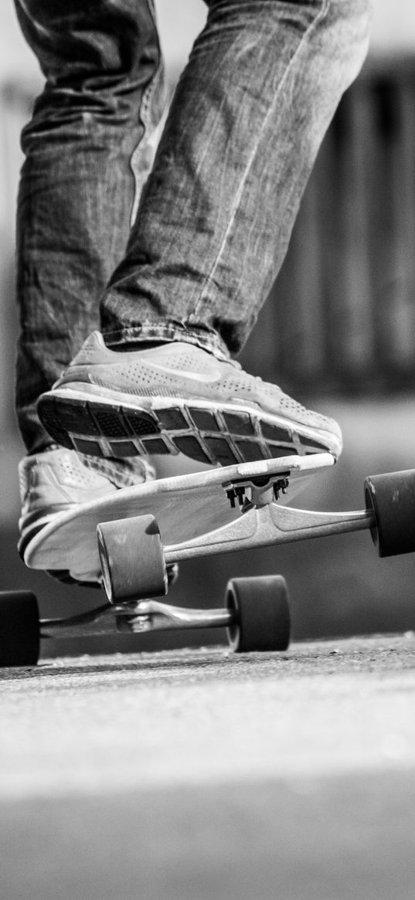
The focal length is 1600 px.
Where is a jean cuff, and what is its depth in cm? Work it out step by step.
Location: (168, 337)
Edges: (103, 331), (225, 344)
Apparent size = sqrt((225 - 103)^2 + (344 - 331)^2) = 123 px
Real size ≈ 10.8 cm
Depth = focal length * real size / apparent size = 1600 * 10.8 / 123 = 140.5 cm
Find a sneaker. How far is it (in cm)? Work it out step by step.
Location: (178, 408)
Edges: (43, 394), (340, 432)
Apparent size = sqrt((340 - 43)^2 + (432 - 394)^2) = 299 px
Real size ≈ 25.7 cm
Depth = focal length * real size / apparent size = 1600 * 25.7 / 299 = 137.5 cm
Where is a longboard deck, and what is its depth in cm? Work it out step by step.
Location: (164, 504)
Edges: (25, 558), (329, 456)
Apparent size = sqrt((329 - 25)^2 + (558 - 456)^2) = 321 px
Real size ≈ 29.6 cm
Depth = focal length * real size / apparent size = 1600 * 29.6 / 321 = 147.5 cm
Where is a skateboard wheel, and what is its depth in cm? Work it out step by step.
Location: (131, 559)
Edges: (125, 518), (137, 599)
Apparent size = sqrt((137 - 125)^2 + (599 - 518)^2) = 82 px
Real size ≈ 6.9 cm
Depth = focal length * real size / apparent size = 1600 * 6.9 / 82 = 134.6 cm
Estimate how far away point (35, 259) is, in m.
1.663
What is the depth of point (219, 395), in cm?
137.4
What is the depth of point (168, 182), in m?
1.426
